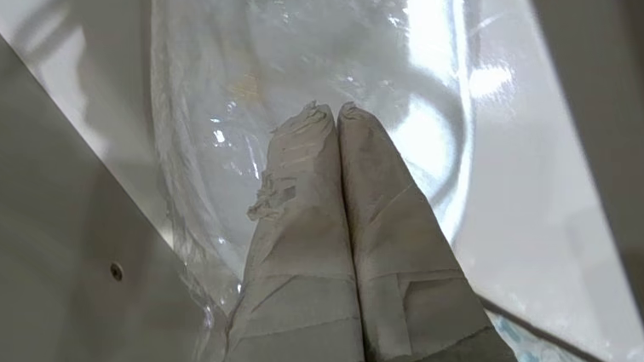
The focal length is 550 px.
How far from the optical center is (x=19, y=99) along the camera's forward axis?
7.72 inches

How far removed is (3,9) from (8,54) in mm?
18

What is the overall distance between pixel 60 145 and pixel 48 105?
0.059 feet

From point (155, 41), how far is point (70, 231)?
0.251 feet

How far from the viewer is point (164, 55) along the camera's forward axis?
0.656ft

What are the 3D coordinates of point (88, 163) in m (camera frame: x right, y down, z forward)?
(-0.094, -0.007, 0.217)

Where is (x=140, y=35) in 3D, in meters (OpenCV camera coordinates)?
(-0.070, -0.057, 0.209)

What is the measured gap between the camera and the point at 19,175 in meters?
0.182

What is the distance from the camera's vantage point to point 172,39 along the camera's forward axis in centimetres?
19.5

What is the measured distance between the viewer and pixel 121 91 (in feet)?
0.722

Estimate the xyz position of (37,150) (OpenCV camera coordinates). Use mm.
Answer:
(-103, -11, 195)

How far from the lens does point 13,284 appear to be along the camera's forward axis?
166 mm

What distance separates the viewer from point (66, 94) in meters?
0.219

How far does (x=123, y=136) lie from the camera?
0.748 ft

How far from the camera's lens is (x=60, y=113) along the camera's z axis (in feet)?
0.708

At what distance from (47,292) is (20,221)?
0.025 meters

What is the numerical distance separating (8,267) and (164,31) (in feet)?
0.311
